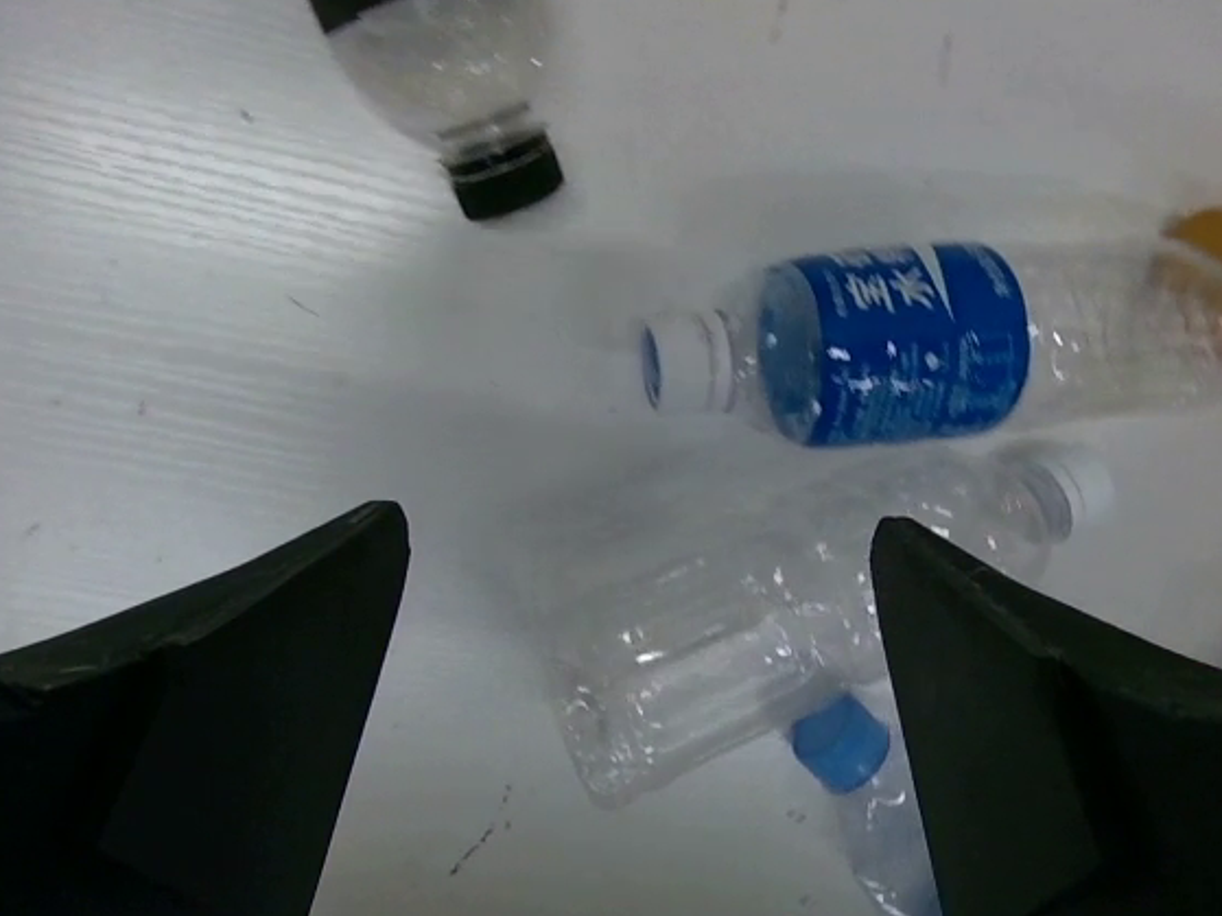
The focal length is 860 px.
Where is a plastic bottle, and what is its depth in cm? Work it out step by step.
Location: (685, 661)
Edge pixels: (557, 708), (1090, 451)
Size in pixels = √((1090 − 557)² + (708 − 451)²) = 592 px
True size ≈ 21.4 cm
Distance from the camera = focal length × true size ÷ size in pixels = 860 × 21.4 ÷ 592 = 31.1 cm
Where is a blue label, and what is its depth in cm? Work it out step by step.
Location: (923, 329)
Edge pixels: (906, 248), (922, 438)
Size in pixels = √((922 − 906)² + (438 − 248)²) = 191 px
True size ≈ 5.9 cm
Distance from the camera = focal length × true size ÷ size in pixels = 860 × 5.9 ÷ 191 = 26.6 cm
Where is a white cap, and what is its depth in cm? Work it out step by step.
Location: (685, 346)
Edge pixels: (684, 312), (689, 413)
Size in pixels = √((689 − 684)² + (413 − 312)²) = 101 px
True size ≈ 3.0 cm
Distance from the camera = focal length × true size ÷ size in pixels = 860 × 3.0 ÷ 101 = 25.5 cm
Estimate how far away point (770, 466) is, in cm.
31.2
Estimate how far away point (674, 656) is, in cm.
31.7
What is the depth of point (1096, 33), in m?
0.316
